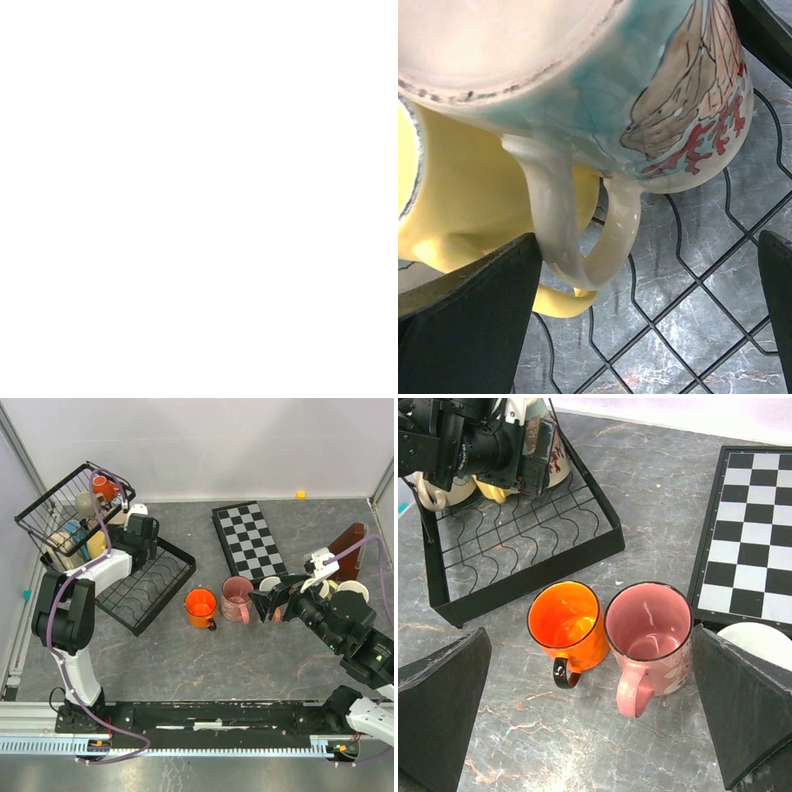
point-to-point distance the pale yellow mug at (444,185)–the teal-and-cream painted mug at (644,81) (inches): 3.2
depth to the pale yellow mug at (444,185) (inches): 5.1
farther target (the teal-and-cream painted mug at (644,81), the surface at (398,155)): surface at (398,155)
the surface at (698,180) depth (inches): 6.8
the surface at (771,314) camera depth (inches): 4.9
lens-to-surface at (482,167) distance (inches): 5.5
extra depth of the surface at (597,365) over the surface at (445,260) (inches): 3.5
